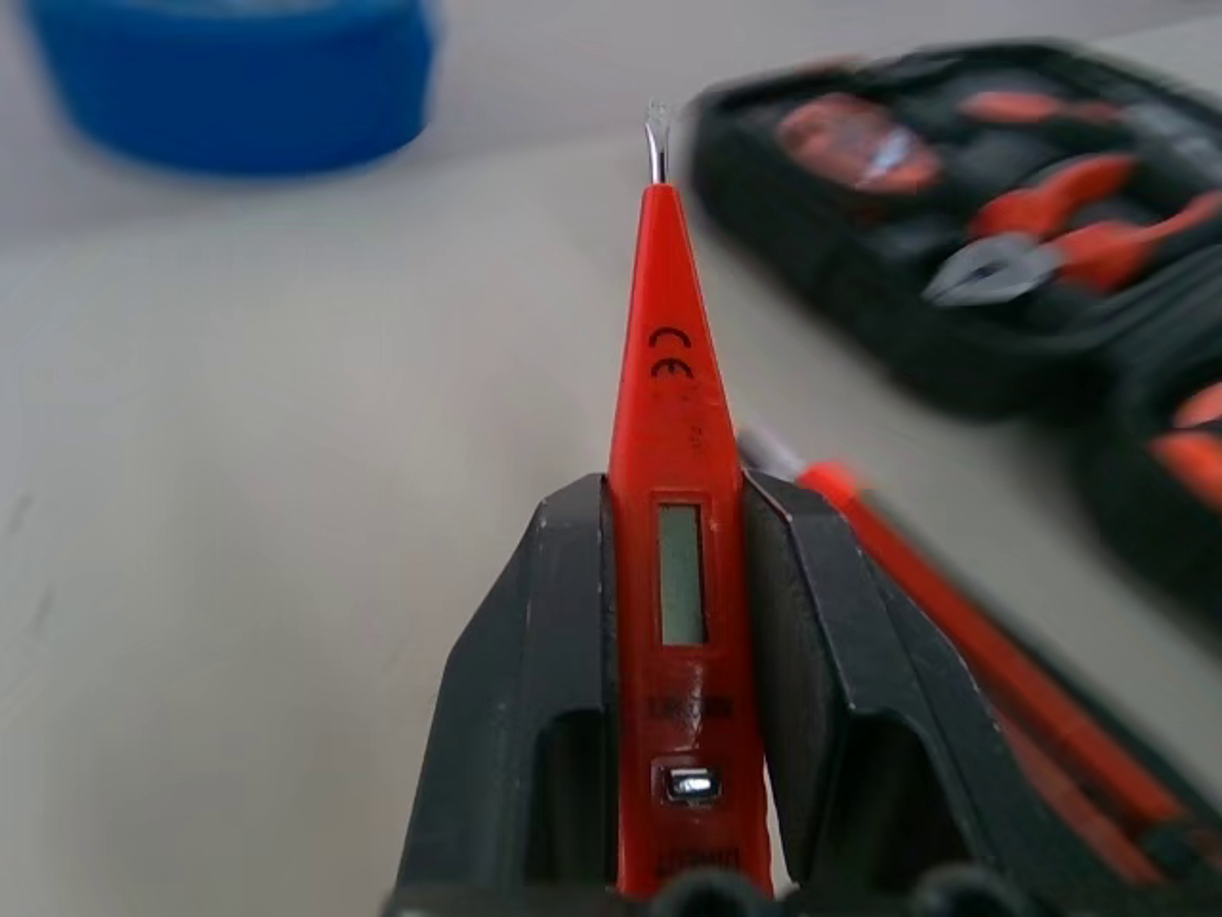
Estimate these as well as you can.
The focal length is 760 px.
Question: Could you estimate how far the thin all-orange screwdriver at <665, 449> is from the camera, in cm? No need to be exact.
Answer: 9

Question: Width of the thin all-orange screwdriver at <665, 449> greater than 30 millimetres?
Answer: No.

